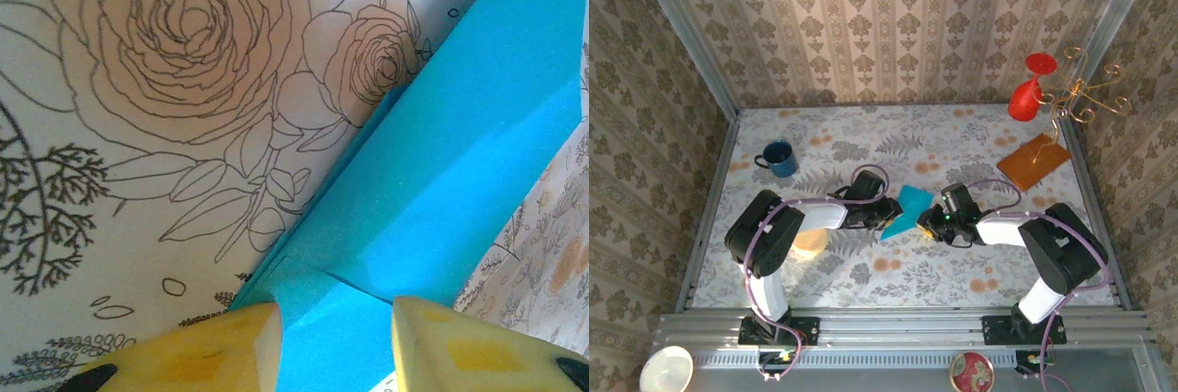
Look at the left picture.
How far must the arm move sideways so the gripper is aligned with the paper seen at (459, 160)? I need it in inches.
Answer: 1.4 right
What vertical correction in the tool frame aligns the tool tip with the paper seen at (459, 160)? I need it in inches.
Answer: 1.0 up
